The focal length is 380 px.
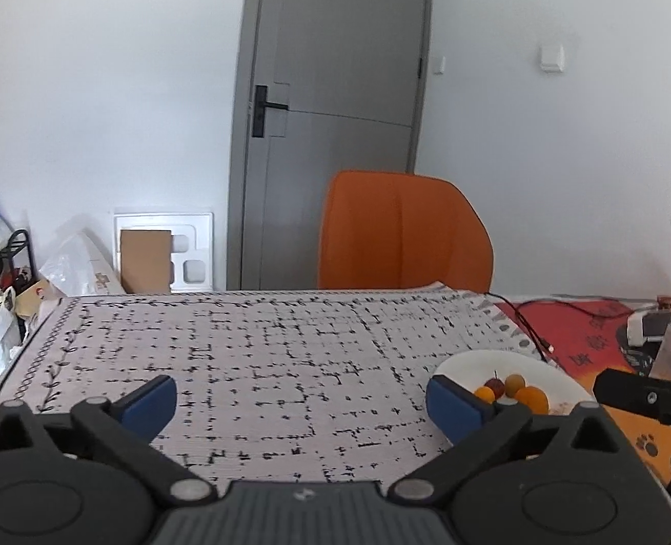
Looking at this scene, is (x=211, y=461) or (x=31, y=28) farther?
(x=31, y=28)

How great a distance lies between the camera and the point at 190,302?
49.6 cm

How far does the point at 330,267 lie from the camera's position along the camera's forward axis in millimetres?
739

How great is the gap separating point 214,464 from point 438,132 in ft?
5.44

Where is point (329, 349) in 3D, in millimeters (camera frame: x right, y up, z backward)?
(-6, -89, -437)

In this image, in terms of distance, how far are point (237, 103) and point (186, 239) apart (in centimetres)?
64.9

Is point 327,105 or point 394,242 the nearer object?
point 394,242

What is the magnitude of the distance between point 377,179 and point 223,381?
0.64 m

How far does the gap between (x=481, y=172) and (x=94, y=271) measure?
1.58 m

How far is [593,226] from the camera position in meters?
0.87

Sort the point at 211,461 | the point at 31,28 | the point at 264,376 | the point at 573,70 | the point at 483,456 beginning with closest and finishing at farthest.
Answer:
the point at 483,456
the point at 211,461
the point at 264,376
the point at 573,70
the point at 31,28

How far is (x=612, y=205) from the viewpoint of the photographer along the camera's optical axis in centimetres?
79.8

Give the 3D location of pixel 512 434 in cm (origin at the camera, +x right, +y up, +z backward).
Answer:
(4.2, -3.7, -7.6)

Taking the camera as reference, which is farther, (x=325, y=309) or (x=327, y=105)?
(x=327, y=105)

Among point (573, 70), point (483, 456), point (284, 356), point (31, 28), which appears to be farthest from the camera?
point (31, 28)

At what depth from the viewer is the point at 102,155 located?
139.2cm

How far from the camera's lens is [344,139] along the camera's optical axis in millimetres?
1680

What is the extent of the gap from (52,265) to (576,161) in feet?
6.43

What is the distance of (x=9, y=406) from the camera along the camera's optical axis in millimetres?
64

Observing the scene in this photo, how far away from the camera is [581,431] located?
7.6 centimetres

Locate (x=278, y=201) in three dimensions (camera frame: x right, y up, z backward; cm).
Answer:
(-25.8, 32.6, -170.1)

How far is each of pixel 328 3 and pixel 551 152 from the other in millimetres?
1147

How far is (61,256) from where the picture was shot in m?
1.31
